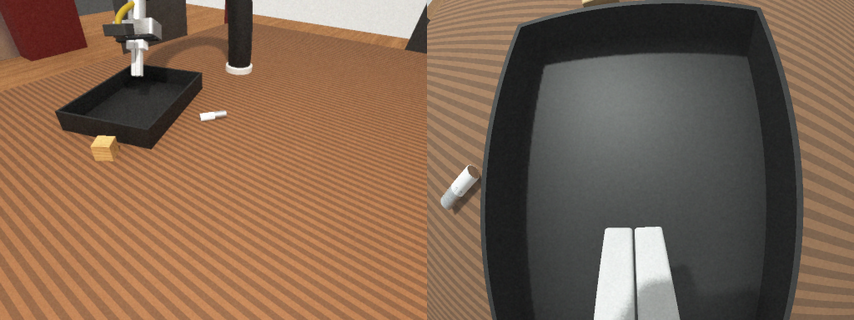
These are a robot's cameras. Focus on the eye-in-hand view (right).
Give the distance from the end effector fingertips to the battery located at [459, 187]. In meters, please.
0.201
